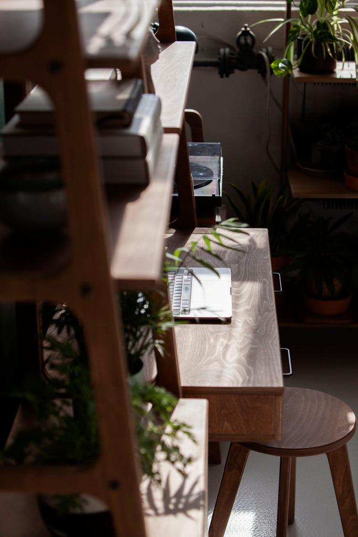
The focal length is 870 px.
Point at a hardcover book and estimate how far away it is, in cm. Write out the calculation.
Location: (100, 103)
Edge pixels: (15, 111), (139, 97)
Span in pixels = √((139 − 15)² + (111 − 97)²) = 125 px
True span ≈ 26.0 cm
Distance from the camera = focal length × true span / span in pixels = 870 × 26.0 / 125 = 181.0 cm
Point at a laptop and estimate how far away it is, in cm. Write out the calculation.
Location: (201, 293)
Edge pixels: (169, 289), (231, 297)
Span in pixels = √((231 − 169)² + (297 − 289)²) = 63 px
True span ≈ 18.7 cm
Distance from the camera = focal length × true span / span in pixels = 870 × 18.7 / 63 = 258.2 cm
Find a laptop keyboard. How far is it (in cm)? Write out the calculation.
Location: (180, 290)
Edge pixels: (180, 269), (180, 313)
Span in pixels = 313 − 269 = 44 px
True span ≈ 13.4 cm
Distance from the camera = focal length × true span / span in pixels = 870 × 13.4 / 44 = 265.0 cm
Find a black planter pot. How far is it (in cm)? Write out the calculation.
Location: (316, 59)
Edge pixels: (297, 50), (335, 68)
Span in pixels = √((335 − 297)² + (68 − 50)²) = 42 px
True span ≈ 17.4 cm
Distance from the camera = focal length × true span / span in pixels = 870 × 17.4 / 42 = 360.4 cm
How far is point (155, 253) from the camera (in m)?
1.63
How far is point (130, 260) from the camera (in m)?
1.62
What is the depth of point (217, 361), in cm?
234.3
